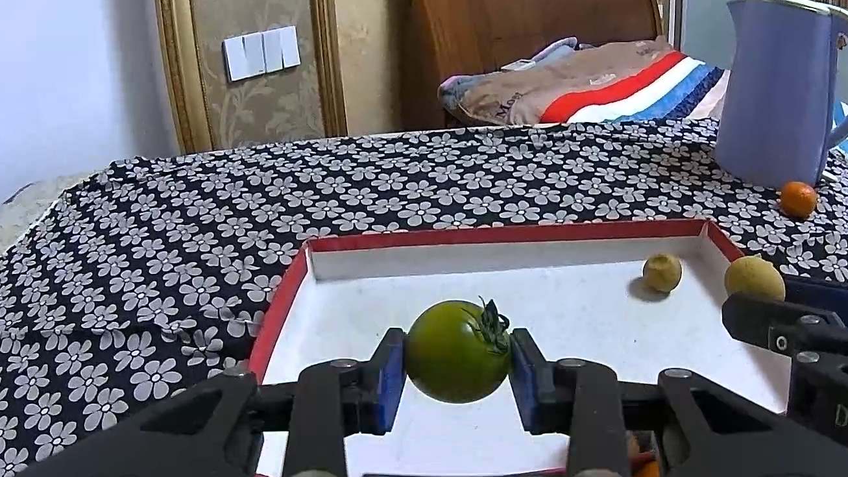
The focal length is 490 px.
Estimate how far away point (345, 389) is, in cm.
9.7
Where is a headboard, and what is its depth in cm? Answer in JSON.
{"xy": [485, 4], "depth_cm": 133.4}
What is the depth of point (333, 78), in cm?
108.8
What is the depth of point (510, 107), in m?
1.09
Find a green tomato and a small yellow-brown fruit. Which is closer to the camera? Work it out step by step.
Green tomato: pixel (456, 346), depth ≈ 13.3 cm
Small yellow-brown fruit: pixel (755, 276), depth ≈ 16.9 cm
Compare the depths: 13.3 < 16.9
Closer: green tomato
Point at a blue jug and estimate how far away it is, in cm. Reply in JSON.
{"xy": [777, 132], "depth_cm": 47.7}
